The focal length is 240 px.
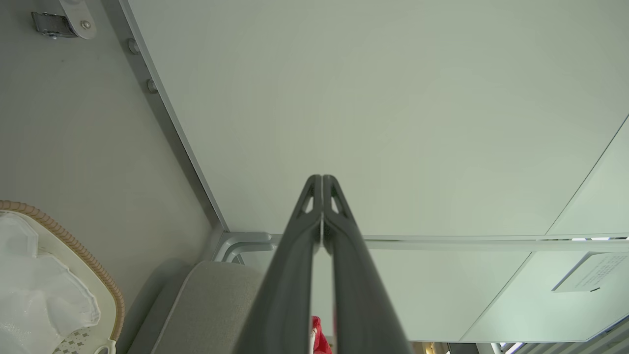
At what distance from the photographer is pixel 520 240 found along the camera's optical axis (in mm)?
802

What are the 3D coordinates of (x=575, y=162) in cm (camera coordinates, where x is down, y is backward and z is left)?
(-1.5, -58.3, -67.4)

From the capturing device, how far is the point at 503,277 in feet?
3.013

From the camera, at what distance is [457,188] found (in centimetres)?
67.7

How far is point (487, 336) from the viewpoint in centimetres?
116.7

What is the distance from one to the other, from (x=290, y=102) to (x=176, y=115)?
31.1 centimetres

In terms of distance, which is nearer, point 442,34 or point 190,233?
point 442,34

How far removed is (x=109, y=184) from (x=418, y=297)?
1.195 meters

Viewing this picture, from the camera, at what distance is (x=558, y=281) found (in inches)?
33.73

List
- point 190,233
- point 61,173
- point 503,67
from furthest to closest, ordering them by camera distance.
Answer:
point 190,233, point 503,67, point 61,173

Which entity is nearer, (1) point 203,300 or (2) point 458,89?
(2) point 458,89

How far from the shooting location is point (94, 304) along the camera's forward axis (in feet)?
1.204

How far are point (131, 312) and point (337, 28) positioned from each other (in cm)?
79.8

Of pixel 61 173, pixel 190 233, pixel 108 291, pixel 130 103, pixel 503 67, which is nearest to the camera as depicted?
pixel 108 291

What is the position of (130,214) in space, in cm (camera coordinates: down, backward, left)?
(11.1, -56.0, 44.5)

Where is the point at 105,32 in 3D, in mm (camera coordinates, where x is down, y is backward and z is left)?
(-302, -502, 465)

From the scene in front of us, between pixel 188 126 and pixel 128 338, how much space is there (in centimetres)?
53.2

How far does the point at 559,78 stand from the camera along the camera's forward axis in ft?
1.567

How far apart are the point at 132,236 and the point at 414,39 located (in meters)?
0.776

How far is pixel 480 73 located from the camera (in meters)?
0.493

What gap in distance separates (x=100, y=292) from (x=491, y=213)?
37.82 inches

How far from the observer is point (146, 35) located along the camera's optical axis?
51.2 centimetres

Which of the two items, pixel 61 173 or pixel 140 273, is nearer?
pixel 61 173
